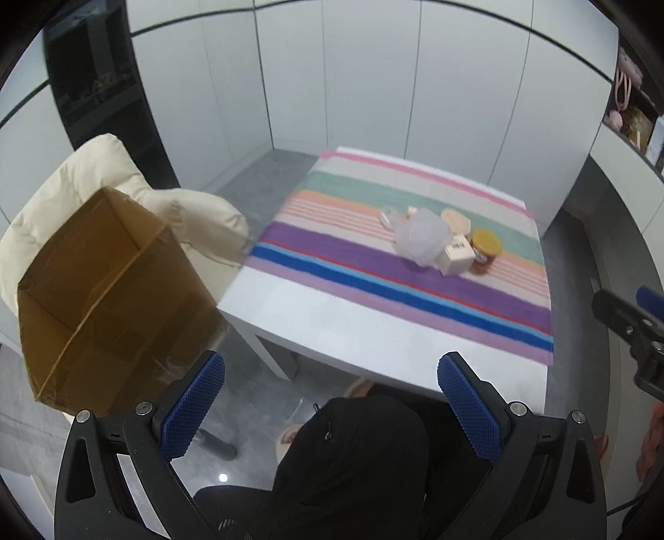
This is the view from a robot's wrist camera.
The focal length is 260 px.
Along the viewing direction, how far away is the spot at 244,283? 39.9 centimetres.
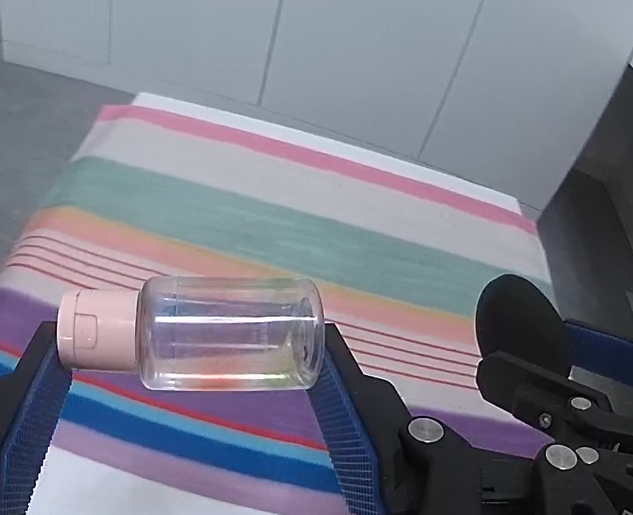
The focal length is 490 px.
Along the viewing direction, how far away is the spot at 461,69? 115.4 centimetres.
